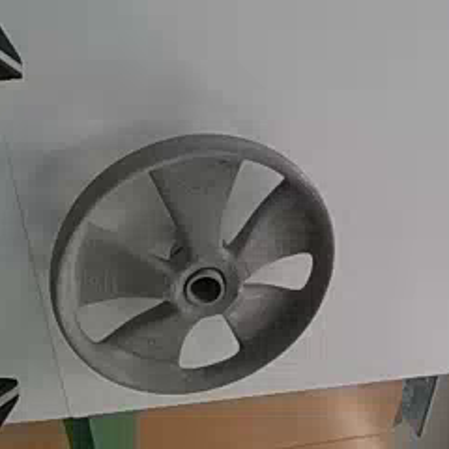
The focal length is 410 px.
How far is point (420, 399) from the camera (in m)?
1.670
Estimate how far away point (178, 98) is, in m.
0.414
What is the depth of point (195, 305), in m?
0.399
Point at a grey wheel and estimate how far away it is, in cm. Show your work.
Position in the image: (100, 272)
Endpoints: (53, 263), (332, 263)
Size in the image = 332 - 53 = 279 px
Actual size: about 27.0 cm
Distance = focal length * actual size / size in the image = 410 * 27.0 / 279 = 39.7 cm
